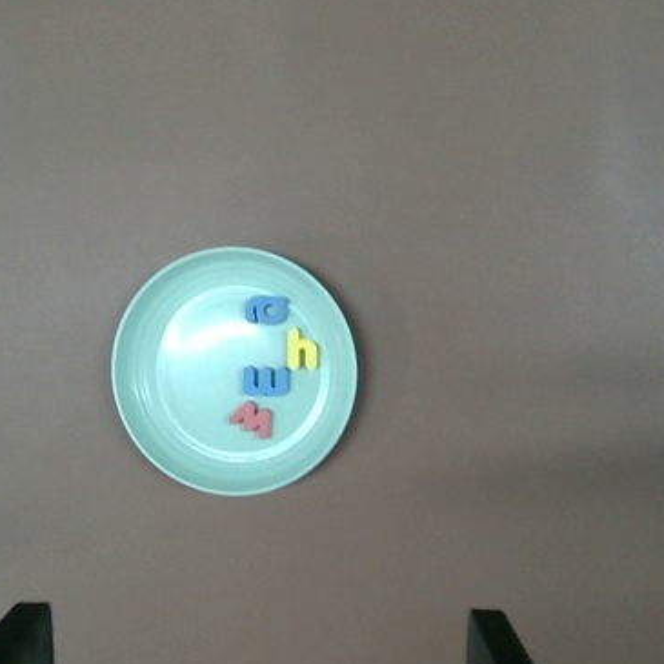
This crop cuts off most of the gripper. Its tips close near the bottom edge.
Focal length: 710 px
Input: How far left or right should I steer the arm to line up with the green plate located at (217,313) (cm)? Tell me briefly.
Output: 6.4 cm to the left.
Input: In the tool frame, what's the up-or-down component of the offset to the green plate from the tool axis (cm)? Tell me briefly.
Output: 7.7 cm up in the tool frame.
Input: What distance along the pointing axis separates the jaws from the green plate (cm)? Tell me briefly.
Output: 43.1 cm in the pointing direction.
